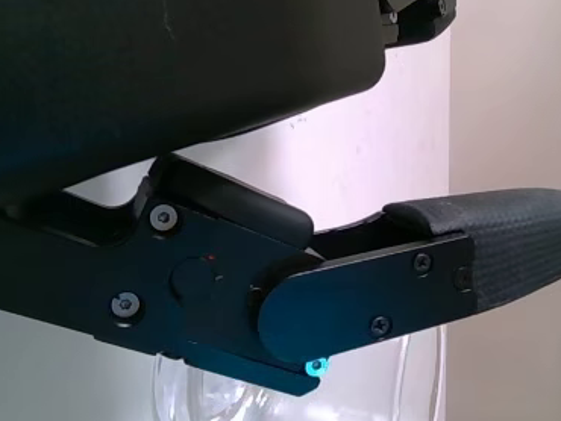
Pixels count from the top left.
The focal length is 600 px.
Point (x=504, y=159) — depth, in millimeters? 530
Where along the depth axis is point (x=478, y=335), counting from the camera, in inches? 22.6
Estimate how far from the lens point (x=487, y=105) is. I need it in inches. 20.7
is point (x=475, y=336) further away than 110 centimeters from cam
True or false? False
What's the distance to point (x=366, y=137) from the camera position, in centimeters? 32.1
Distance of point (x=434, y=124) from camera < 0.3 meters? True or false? False
